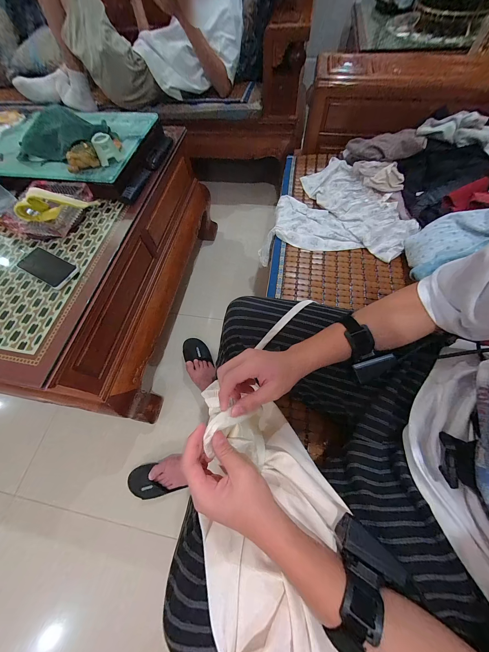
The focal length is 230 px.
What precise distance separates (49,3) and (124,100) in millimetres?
308

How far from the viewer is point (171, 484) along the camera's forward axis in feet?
2.514

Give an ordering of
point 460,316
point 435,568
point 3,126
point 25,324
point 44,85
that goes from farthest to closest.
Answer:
point 44,85 → point 3,126 → point 25,324 → point 460,316 → point 435,568

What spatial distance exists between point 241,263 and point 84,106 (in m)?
1.077

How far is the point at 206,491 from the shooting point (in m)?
0.255

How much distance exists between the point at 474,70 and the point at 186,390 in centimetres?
137.5

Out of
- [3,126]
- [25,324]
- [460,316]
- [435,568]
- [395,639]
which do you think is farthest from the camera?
[3,126]

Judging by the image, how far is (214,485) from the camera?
261 mm

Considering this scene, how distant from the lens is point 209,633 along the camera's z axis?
0.267 meters

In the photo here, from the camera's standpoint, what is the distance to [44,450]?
915 mm

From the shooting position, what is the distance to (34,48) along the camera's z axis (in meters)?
1.142

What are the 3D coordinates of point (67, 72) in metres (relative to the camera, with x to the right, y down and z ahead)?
(-0.821, -1.176, 1.064)

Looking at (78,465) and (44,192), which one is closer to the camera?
(44,192)

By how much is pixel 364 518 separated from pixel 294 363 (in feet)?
0.708

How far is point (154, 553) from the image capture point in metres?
0.724

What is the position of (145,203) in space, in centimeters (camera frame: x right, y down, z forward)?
(-30.9, -38.2, 71.4)

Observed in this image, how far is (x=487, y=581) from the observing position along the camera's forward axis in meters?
0.257

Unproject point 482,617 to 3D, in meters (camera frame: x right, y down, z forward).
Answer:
(0.246, 0.301, 0.237)

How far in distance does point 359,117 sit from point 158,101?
34.07 inches

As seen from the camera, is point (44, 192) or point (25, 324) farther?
point (44, 192)

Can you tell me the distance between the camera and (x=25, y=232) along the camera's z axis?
0.623m

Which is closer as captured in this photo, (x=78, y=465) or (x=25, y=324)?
(x=25, y=324)

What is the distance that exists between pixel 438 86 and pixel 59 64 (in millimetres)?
1603
